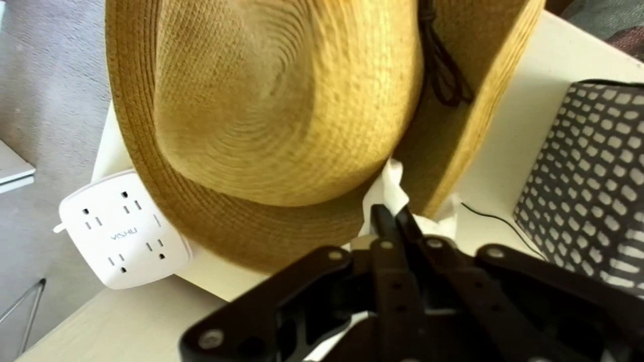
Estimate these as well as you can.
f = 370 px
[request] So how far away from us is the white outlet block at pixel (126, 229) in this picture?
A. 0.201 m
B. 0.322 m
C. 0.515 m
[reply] B
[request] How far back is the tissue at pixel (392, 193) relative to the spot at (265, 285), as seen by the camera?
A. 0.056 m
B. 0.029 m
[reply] A
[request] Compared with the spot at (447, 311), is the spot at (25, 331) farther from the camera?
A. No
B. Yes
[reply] B
